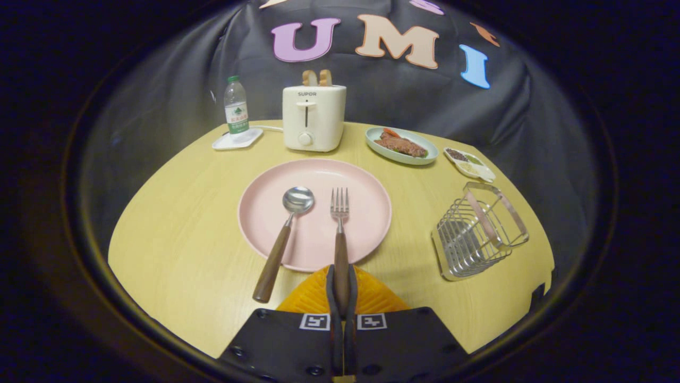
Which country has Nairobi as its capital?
Nairobi is the capital of Kenya.
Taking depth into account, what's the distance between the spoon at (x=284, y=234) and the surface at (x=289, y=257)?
3.0 cm
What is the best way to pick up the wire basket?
Lift it by its top handle.
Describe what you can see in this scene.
A light wooden table is set with a pink plate holding a spoon and a fork, with a white toaster behind it. Around them are a green-capped bottle, an oval plate of food, a small dish with sections and a metal wire basket. Colourful letters hang on a dark cloth backdrop.
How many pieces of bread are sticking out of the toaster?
There are two pieces of bread sticking out of the toaster.
